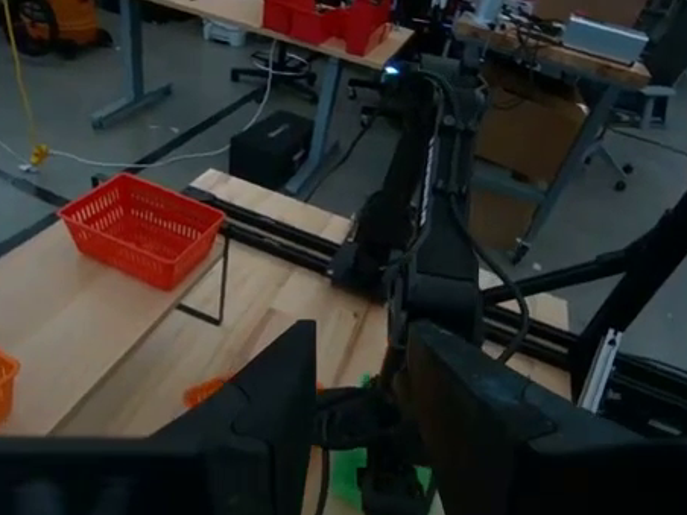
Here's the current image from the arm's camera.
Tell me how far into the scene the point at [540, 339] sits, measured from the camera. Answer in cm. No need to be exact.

84 cm

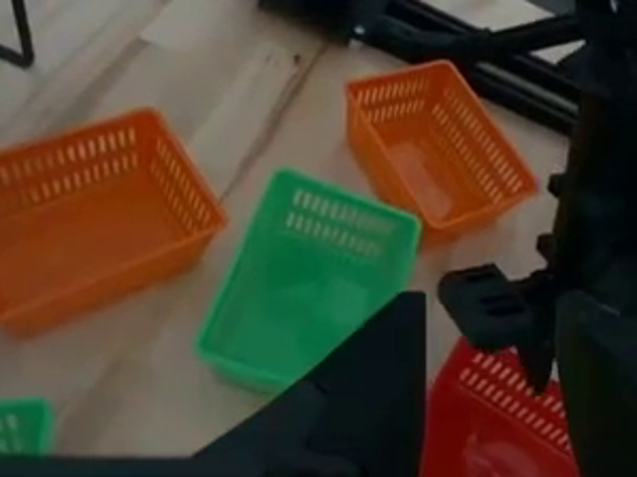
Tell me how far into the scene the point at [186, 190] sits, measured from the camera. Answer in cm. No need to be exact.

51 cm

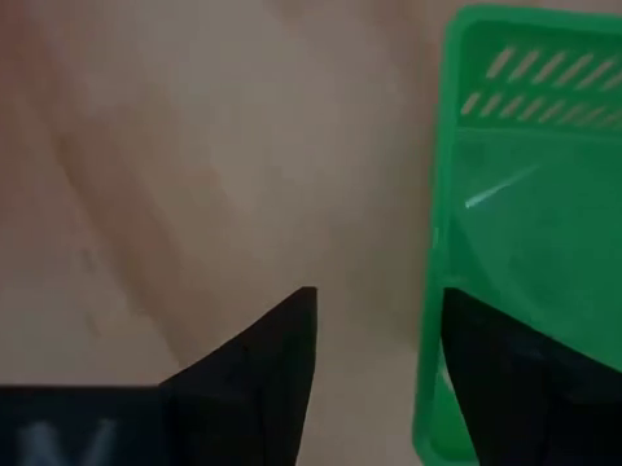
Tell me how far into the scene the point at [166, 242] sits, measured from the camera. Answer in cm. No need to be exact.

16 cm

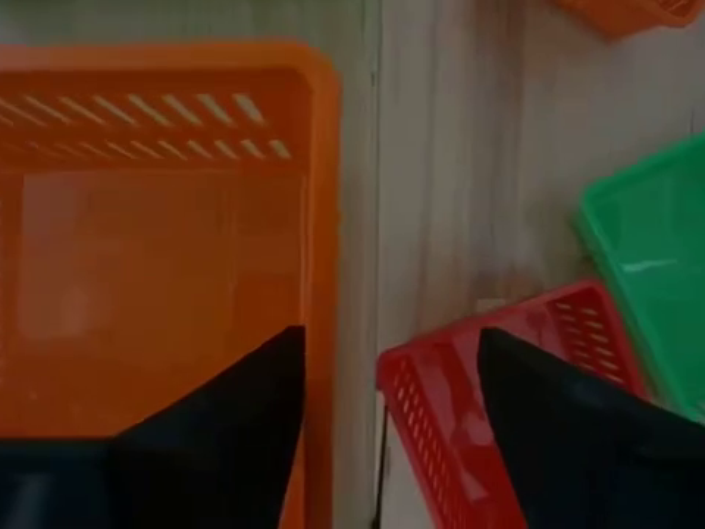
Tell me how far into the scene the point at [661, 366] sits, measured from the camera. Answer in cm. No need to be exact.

22 cm

